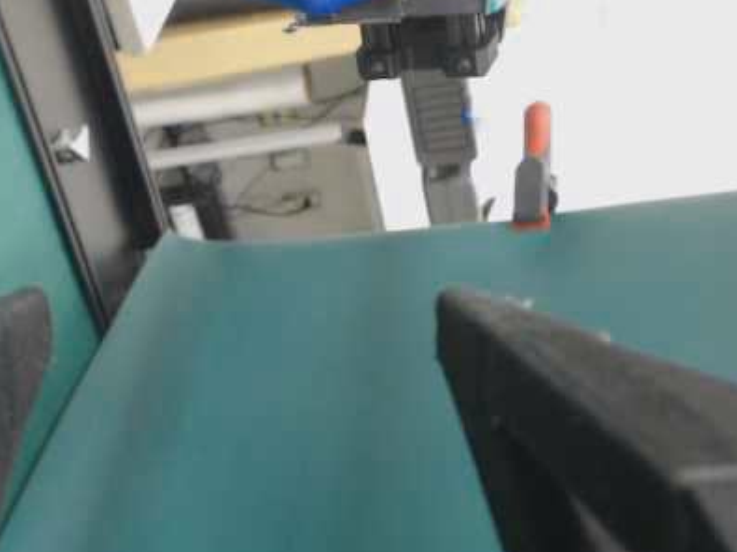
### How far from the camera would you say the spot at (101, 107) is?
The camera's distance to the spot at (101, 107) comes out to 896 millimeters.

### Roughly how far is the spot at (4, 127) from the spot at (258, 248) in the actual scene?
The Euclidean distance from the spot at (4, 127) to the spot at (258, 248) measures 257 millimeters.

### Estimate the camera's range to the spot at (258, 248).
Measured from the camera, the spot at (258, 248) is 953 millimeters away.

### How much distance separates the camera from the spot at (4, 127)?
The distance between the lens and the spot at (4, 127) is 752 millimeters.

